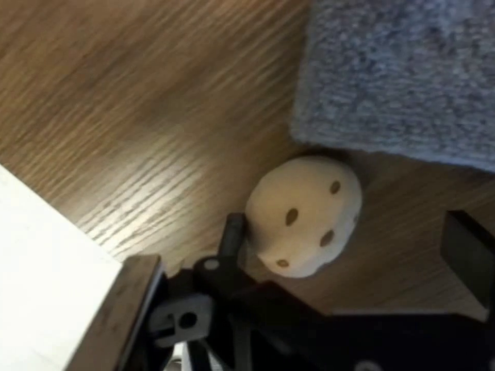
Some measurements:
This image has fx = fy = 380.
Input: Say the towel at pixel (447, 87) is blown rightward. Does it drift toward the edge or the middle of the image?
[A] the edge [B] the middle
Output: [A]
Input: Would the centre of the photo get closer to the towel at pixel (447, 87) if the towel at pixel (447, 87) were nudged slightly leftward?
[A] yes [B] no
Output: [A]
